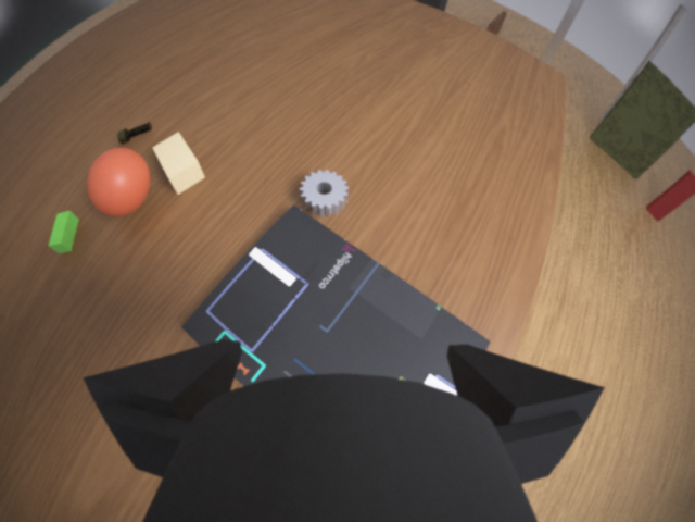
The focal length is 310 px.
Operator: Give the depth of the block @ (178, 162) relative to the camera. Measure in cm.
Robot: 25.6 cm
Operator: From the camera, how far is the bolt @ (134, 133)? Measure in cm.
Robot: 28.8 cm
Operator: For this photo, is the gear @ (324, 186) or the book @ (326, 312) closer to the camera?
Robot: the book
